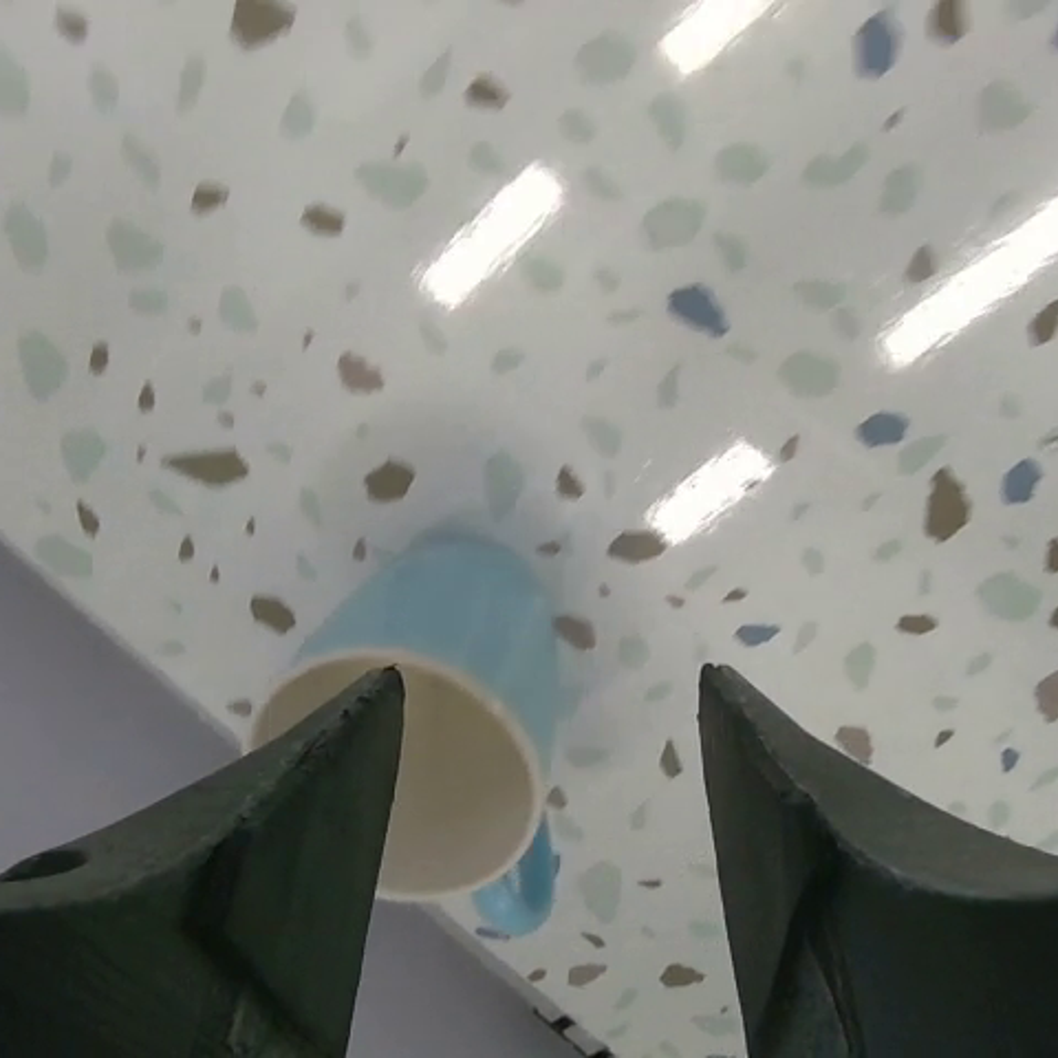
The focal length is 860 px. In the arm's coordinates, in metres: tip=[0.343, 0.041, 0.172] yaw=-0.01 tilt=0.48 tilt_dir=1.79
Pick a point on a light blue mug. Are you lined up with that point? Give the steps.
Light blue mug: at (457, 611)
Where the gripper would land: (626, 441)
Error right in the picture ~ -0.043 m
Error up in the picture ~ -0.034 m
Picture right, in the arm's axes = (cos(yaw), sin(yaw)) = (cos(-0.01), sin(-0.01)) = (1.000, -0.010)
Picture up, in the arm's axes = (-sin(yaw), cos(yaw)) = (0.010, 1.000)
Move = error right * picture right + error up * picture up = -0.043 * (1.000, -0.010) + (-0.034) * (0.010, 1.000) = (-0.043, -0.034) m
Goal = tip + move = (0.343, 0.041) + (-0.043, -0.034) = (0.300, 0.007) m
Length of the move = sqrt((-0.043)**2 + (-0.034)**2) = 0.055 m
Lined up (within 0.02 m)? 0.055 >= 0.02, so no
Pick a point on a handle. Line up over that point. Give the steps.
Handle: at (514, 904)
Where the gripper would land: (626, 441)
Error right in the picture ~ -0.023 m
Error up in the picture ~ -0.117 m
Picture right, in the arm's axes = (cos(yaw), sin(yaw)) = (cos(-0.01), sin(-0.01)) = (1.000, -0.010)
Picture up, in the arm's axes = (-sin(yaw), cos(yaw)) = (0.010, 1.000)
Move = error right * picture right + error up * picture up = -0.023 * (1.000, -0.010) + (-0.117) * (0.010, 1.000) = (-0.024, -0.117) m
Goal = tip + move = (0.343, 0.041) + (-0.024, -0.117) = (0.319, -0.076) m
Length of the move = sqrt((-0.024)**2 + (-0.117)**2) = 0.119 m
Already lined up (within 0.02 m)? 0.119 >= 0.02, so no
